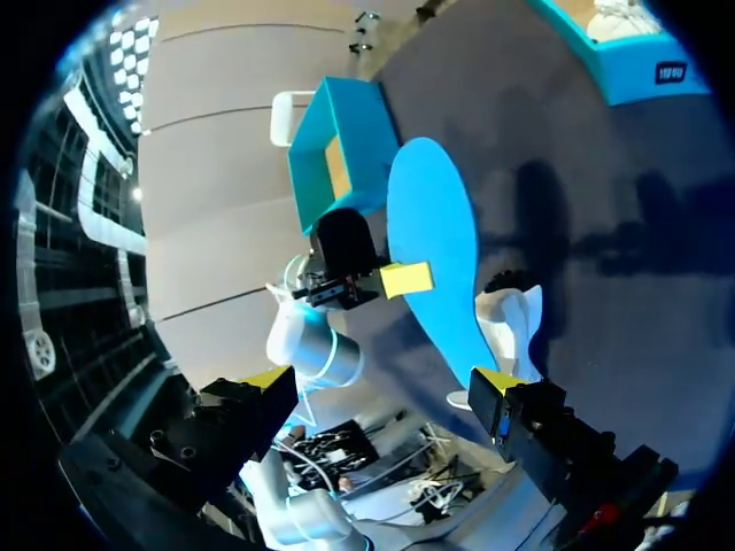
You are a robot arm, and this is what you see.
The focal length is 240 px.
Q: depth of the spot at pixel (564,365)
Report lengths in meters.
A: Depth: 0.287 meters.
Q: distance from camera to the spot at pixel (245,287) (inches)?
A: It's 57.0 inches away.
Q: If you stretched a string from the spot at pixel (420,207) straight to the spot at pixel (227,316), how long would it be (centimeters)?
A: 166.0 centimeters or so.
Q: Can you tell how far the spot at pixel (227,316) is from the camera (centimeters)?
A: Estimated at 139.4 centimeters.
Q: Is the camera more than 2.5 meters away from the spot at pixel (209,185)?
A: No.
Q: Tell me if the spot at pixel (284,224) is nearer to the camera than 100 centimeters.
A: No.
